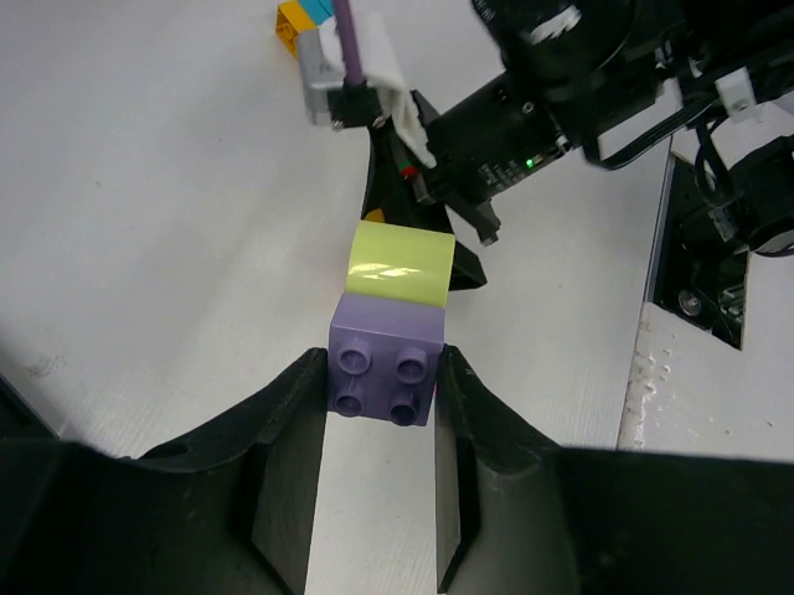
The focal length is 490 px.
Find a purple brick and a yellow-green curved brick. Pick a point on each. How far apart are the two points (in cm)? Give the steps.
Purple brick: at (385, 341), depth ≈ 13.0 cm
Yellow-green curved brick: at (398, 263), depth ≈ 14.7 cm
Gap in the image plane ≈ 2.3 cm
Depth gap = 14.7 − 13.0 = 1.7 cm
Total distance = √(gap in the image plane² + depth gap²) = √(2.3² + 1.7²) = 2.9 cm
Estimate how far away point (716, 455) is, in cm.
45.1
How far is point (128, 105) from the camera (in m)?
0.384
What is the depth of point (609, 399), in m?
0.439
